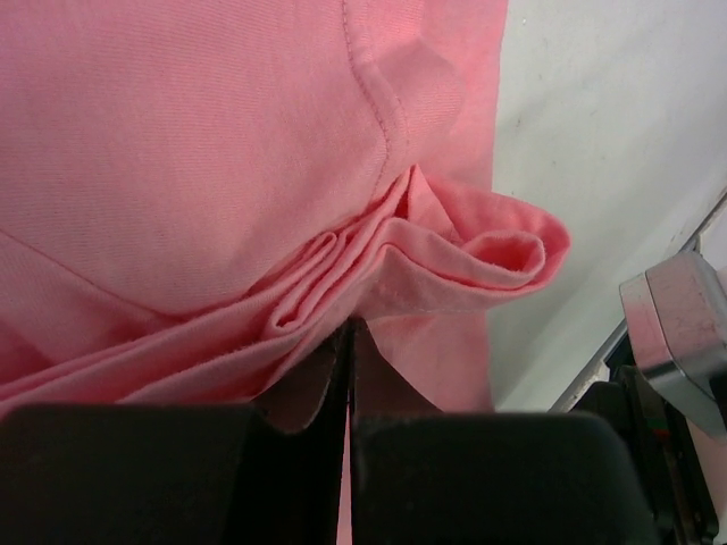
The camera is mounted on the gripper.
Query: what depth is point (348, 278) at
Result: The z-distance from the camera to point (348, 278) is 12.7 cm.
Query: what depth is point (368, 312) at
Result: The z-distance from the camera to point (368, 312) is 14.5 cm.
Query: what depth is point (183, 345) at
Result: The z-distance from the camera to point (183, 345) is 10.4 cm.
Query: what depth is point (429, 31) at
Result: The z-distance from the camera to point (429, 31) is 13.3 cm.
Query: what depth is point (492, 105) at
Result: The z-distance from the camera to point (492, 105) is 16.2 cm.
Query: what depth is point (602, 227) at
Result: The z-distance from the camera to point (602, 227) is 28.2 cm.
